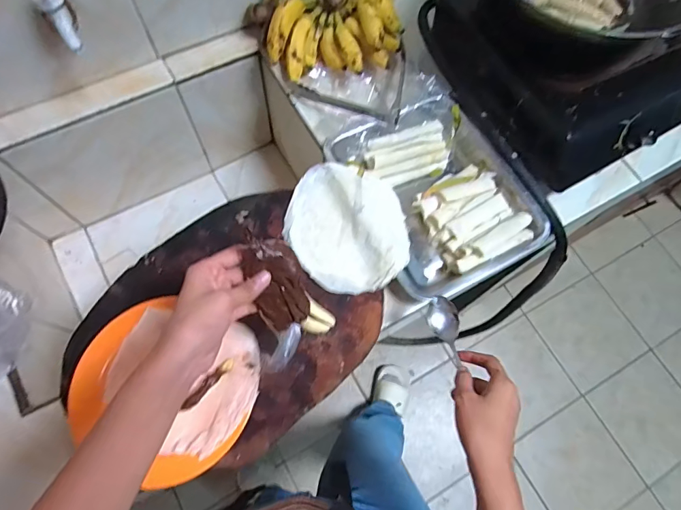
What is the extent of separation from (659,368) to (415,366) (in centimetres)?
76.1

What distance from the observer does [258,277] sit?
0.41 m

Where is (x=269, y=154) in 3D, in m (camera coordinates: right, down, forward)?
(-0.168, -0.237, 1.019)

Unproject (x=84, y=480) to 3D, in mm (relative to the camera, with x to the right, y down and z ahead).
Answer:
(-187, 165, 315)

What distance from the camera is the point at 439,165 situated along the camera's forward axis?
0.69 meters

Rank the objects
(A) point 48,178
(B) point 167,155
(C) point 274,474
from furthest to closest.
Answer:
(C) point 274,474, (B) point 167,155, (A) point 48,178

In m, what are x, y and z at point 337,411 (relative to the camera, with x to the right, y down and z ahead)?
(-0.009, 0.468, 1.291)

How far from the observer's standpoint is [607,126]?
62.3 cm

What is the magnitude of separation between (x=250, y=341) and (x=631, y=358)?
1.34 m

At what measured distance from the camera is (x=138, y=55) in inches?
27.93

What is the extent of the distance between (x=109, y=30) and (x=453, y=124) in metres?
0.55

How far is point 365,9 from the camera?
0.71m

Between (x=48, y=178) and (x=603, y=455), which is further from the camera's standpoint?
(x=603, y=455)

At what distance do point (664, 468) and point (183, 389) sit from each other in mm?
1492

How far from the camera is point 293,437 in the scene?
1250mm

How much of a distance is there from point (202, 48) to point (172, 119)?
137mm

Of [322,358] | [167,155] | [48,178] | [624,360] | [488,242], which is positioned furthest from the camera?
[624,360]

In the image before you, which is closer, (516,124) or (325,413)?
(516,124)

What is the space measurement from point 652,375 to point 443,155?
115.9cm

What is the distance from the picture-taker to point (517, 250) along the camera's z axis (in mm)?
623

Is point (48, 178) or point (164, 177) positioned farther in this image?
point (164, 177)

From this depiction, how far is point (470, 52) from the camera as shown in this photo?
2.327 feet

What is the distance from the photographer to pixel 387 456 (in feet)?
2.08
